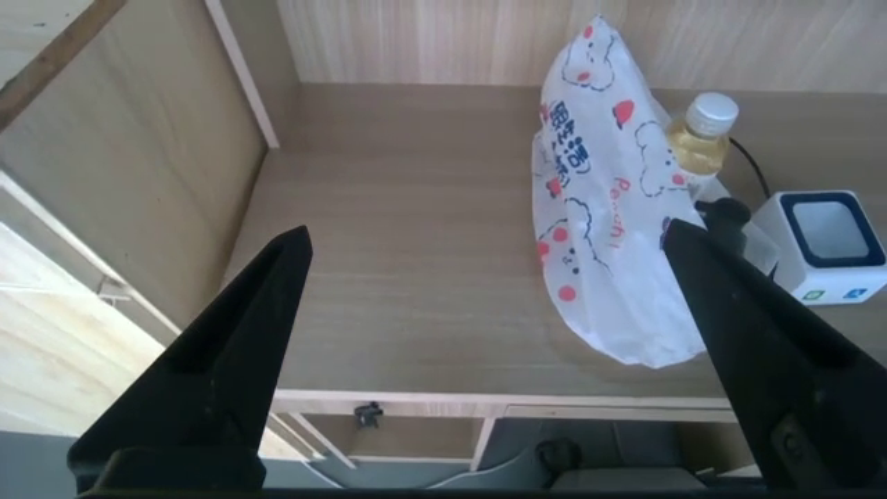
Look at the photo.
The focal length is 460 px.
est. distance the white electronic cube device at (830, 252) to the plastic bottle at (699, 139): 19 centimeters.
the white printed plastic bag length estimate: 35 centimeters.
